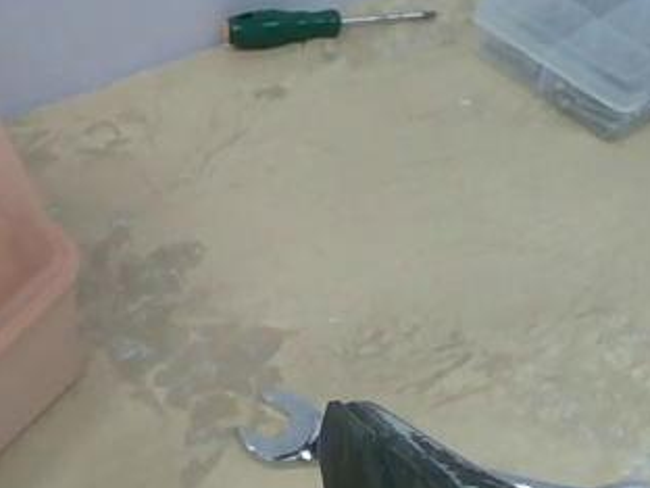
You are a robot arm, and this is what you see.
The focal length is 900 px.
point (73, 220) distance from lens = 59.2cm
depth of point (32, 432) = 49.0cm
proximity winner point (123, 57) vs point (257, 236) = point (257, 236)
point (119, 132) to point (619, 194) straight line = 33.5cm
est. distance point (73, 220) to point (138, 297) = 8.2cm
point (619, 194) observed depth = 61.2cm
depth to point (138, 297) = 55.4cm
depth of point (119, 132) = 64.5cm
